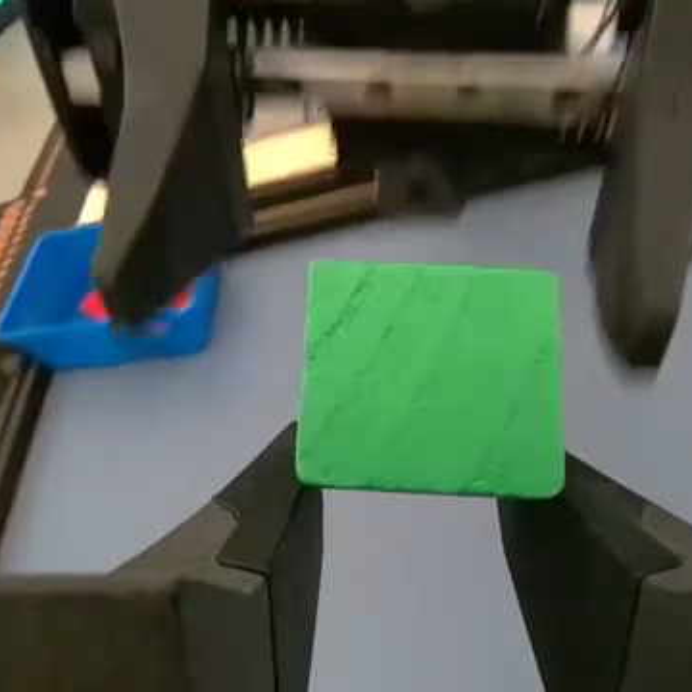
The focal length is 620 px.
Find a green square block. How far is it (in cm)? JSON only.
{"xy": [433, 375], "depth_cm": 7.2}
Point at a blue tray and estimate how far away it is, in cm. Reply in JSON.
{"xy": [74, 343], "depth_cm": 44.8}
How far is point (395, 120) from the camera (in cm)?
14.5
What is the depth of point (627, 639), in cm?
6.3
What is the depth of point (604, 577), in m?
0.067
